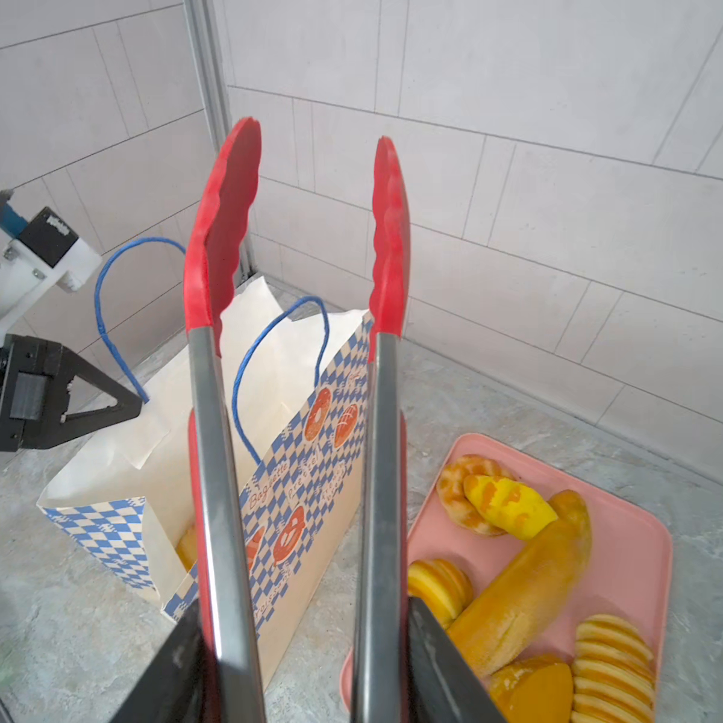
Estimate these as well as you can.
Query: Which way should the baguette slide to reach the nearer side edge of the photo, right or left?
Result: right
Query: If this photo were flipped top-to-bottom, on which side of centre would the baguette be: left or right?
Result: right
